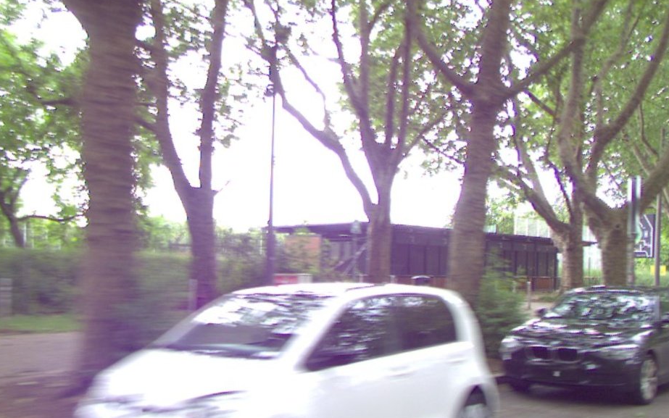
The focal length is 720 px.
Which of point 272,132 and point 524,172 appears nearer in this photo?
point 272,132

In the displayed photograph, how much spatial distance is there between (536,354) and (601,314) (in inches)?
69.5

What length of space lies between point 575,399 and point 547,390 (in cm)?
70

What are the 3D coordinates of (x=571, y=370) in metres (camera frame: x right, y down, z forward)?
(2.87, 1.93, 9.41)

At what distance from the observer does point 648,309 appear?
444 inches

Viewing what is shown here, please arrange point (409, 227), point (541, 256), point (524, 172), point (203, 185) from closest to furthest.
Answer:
point (203, 185)
point (524, 172)
point (409, 227)
point (541, 256)

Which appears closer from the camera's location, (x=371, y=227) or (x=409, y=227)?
(x=371, y=227)

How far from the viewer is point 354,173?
24.0m

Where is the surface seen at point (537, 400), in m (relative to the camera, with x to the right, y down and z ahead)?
(2.48, 2.30, 9.38)

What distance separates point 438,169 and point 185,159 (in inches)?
647

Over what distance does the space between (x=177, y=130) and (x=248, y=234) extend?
3453mm

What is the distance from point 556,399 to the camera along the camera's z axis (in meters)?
9.44

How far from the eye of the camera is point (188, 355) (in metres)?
4.84

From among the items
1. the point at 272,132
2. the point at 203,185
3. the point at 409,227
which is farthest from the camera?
the point at 409,227

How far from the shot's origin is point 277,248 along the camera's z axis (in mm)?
21052

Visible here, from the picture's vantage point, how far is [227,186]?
18071 mm

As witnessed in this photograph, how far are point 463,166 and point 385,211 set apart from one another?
373 inches

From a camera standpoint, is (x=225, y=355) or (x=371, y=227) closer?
(x=225, y=355)

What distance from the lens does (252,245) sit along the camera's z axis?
20.3 metres

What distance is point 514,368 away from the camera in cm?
1007

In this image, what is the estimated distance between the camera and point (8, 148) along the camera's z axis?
20.8m

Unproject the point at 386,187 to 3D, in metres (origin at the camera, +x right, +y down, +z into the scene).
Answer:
(1.48, -0.58, 22.31)

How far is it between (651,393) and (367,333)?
530 cm
